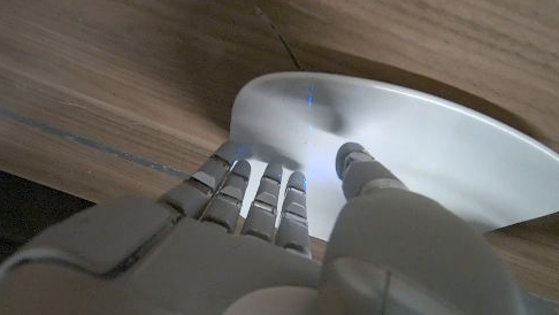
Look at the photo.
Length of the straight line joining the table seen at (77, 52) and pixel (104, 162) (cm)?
17.1
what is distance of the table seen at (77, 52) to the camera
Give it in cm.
18.4
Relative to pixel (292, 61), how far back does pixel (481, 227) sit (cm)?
4.4
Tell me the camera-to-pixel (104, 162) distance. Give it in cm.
31.7
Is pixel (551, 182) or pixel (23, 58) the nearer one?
pixel (551, 182)
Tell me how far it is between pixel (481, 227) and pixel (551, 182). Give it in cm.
5.8
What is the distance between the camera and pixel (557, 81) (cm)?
12.5
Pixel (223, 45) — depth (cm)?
15.2
